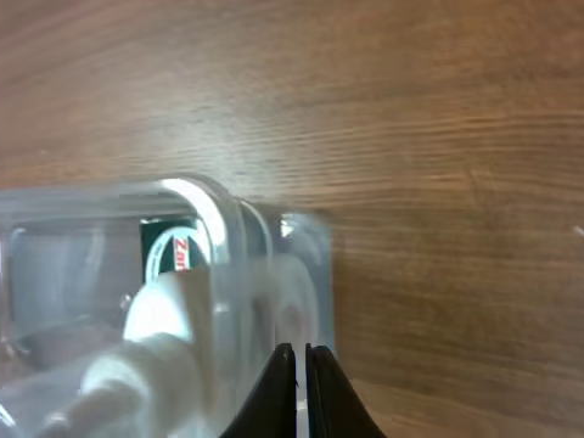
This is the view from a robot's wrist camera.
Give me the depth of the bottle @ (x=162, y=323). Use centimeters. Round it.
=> 12cm
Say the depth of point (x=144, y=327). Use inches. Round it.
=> 5in
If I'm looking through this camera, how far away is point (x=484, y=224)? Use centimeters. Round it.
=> 16cm
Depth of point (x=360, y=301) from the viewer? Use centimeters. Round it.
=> 19cm
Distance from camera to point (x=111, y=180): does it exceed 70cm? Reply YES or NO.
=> NO
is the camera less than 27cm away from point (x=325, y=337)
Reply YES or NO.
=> YES
